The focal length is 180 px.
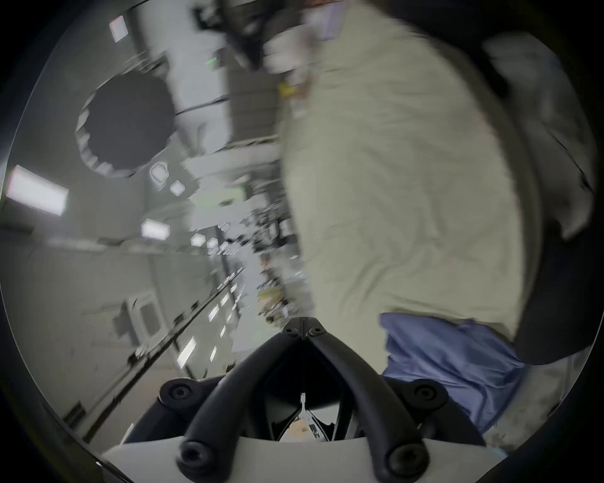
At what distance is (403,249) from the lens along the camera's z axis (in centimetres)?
30.0

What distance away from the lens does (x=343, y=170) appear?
394 millimetres

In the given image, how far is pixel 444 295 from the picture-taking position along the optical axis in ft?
0.751

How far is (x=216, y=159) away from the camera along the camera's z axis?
237.0cm

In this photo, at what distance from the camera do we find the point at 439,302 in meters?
0.241

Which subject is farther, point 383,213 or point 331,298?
point 331,298

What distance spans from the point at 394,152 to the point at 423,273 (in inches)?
8.47

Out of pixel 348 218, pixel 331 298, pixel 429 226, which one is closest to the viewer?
pixel 429 226

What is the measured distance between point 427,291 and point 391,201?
6.95 inches

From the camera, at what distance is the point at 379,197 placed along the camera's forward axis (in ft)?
1.042

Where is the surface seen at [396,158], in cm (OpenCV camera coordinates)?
(15.7, -14.0, 25.0)

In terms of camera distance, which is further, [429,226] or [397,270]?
[397,270]

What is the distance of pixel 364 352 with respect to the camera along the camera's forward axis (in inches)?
22.47

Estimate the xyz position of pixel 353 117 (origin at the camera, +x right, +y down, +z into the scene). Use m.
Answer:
(0.106, -0.258, 0.302)

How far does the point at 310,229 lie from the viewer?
73.3 cm

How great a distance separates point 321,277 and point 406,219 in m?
0.544

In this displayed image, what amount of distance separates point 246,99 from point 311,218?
812 millimetres

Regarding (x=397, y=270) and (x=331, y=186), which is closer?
(x=397, y=270)

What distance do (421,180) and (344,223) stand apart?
255mm

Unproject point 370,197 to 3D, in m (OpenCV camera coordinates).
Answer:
(0.139, -0.092, 0.342)

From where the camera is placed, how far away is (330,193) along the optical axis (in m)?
0.490

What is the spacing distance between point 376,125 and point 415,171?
0.368 ft

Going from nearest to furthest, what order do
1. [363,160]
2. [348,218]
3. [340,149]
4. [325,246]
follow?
[363,160], [340,149], [348,218], [325,246]
